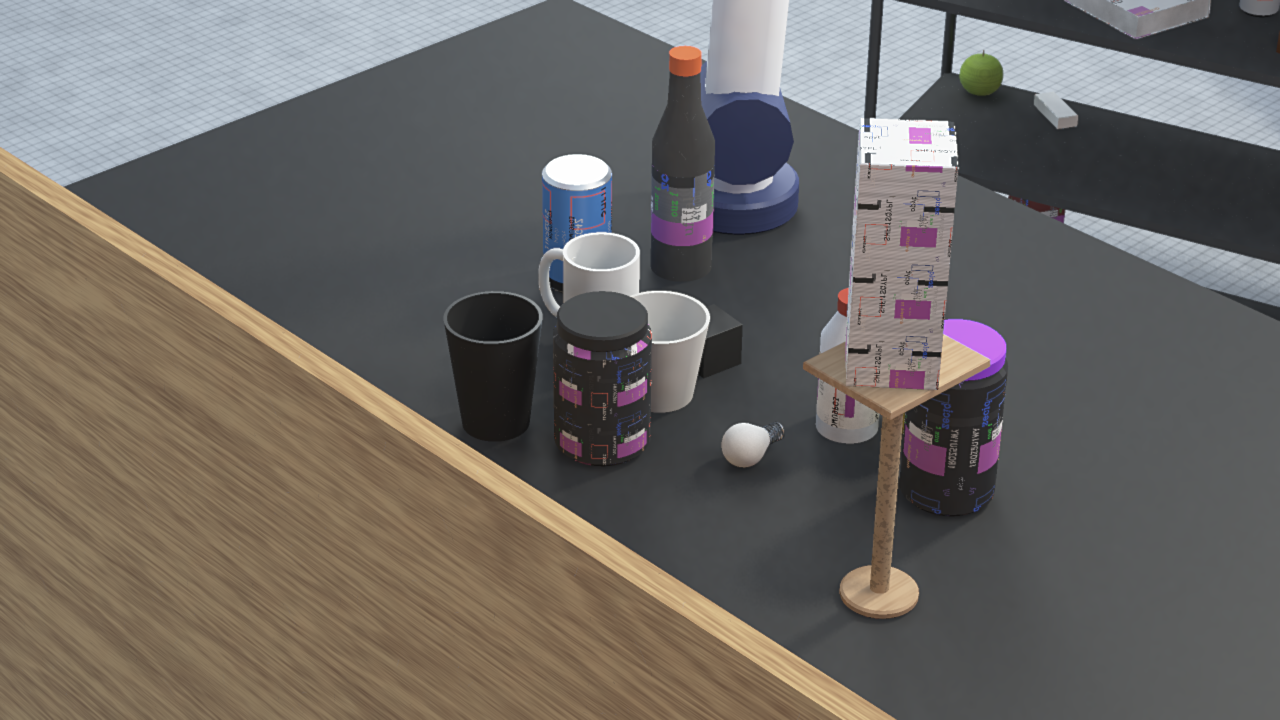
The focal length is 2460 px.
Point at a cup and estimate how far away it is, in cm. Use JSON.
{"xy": [494, 361], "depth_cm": 210.0}
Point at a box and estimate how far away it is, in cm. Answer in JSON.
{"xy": [900, 252], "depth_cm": 176.1}
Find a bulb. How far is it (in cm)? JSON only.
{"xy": [749, 442], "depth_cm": 210.5}
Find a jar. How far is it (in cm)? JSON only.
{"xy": [957, 433], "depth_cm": 201.8}
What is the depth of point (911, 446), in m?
2.052
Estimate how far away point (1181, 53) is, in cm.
328.0
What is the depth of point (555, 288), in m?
2.365
